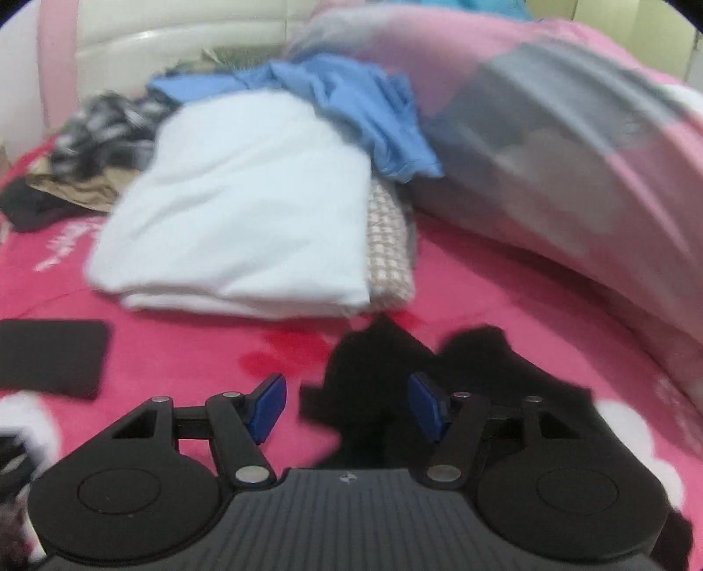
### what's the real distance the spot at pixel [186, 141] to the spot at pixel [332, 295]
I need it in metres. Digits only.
0.175

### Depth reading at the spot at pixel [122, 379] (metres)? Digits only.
0.177

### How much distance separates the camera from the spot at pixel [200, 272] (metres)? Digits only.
0.171

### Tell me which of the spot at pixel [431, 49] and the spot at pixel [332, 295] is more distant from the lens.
spot at pixel [431, 49]

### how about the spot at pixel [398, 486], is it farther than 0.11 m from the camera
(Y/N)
N

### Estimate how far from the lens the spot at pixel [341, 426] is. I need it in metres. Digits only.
0.188

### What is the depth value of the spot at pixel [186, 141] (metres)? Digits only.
0.214

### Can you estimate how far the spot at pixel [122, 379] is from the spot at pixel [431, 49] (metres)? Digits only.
0.352

